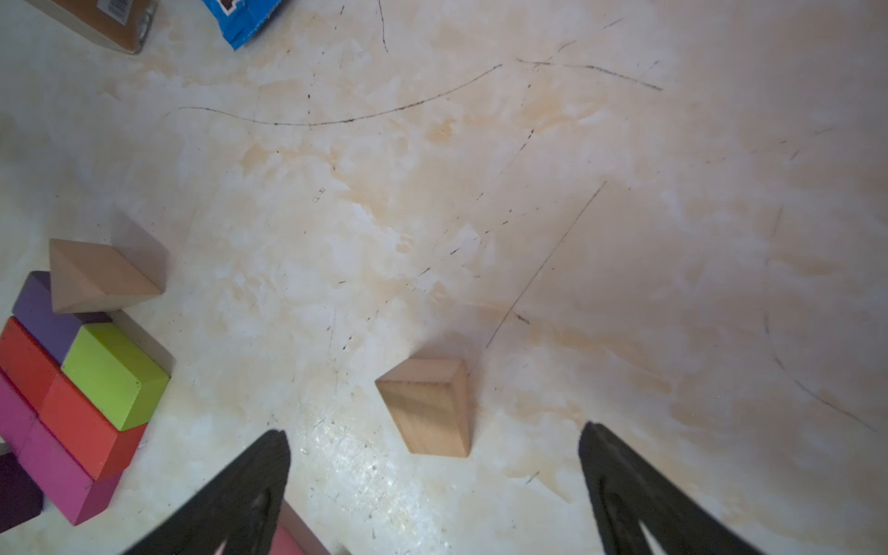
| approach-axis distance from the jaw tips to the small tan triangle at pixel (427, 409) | 0.026 meters |
